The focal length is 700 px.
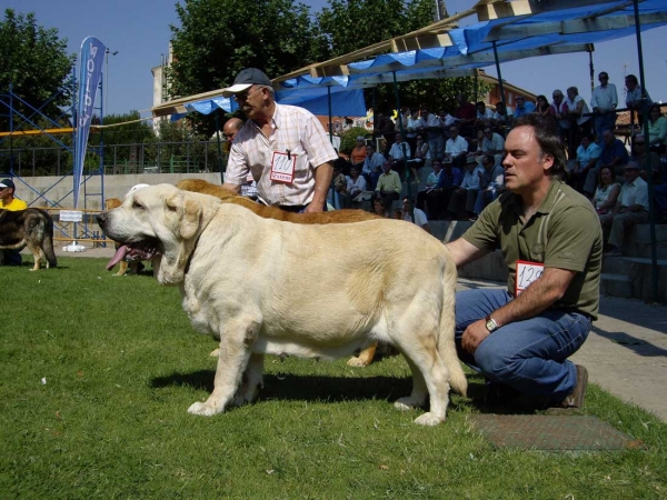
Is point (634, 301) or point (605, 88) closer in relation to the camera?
point (634, 301)

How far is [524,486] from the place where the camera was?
11.5 feet

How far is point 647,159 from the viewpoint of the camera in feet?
32.0

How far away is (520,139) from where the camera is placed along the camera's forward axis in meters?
4.90

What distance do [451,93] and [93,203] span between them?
18.9 m

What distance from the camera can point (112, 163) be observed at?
1569 inches

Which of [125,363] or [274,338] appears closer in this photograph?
[274,338]

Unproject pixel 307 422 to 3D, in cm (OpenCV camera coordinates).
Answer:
(-17, 110, 449)

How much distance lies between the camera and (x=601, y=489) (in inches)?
137

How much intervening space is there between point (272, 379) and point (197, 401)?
101 cm

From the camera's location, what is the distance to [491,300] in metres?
5.47

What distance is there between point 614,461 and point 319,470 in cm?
161

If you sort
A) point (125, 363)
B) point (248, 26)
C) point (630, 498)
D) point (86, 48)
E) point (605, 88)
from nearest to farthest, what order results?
point (630, 498) < point (125, 363) < point (605, 88) < point (86, 48) < point (248, 26)

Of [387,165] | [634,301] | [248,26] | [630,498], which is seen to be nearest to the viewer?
[630,498]

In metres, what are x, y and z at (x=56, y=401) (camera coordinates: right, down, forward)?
(-1.87, 1.02, 4.76)

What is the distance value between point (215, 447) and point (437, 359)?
1584 mm

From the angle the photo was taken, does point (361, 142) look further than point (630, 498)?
Yes

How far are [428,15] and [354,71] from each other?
27.2m

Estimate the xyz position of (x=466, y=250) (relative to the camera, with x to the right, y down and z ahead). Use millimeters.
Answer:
(1019, 4, 5406)

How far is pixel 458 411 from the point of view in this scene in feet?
16.2

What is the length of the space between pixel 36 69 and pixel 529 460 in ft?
162

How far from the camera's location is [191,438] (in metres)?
4.11

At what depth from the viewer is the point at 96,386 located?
5270 millimetres
